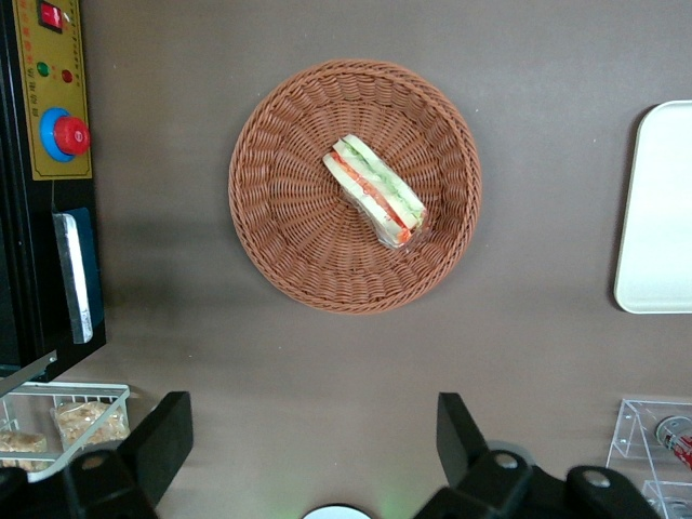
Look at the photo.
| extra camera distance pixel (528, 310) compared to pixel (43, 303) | 4in |
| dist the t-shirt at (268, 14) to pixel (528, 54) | can't see any t-shirt |
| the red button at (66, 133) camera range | 18in |
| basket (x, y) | (281, 216) |
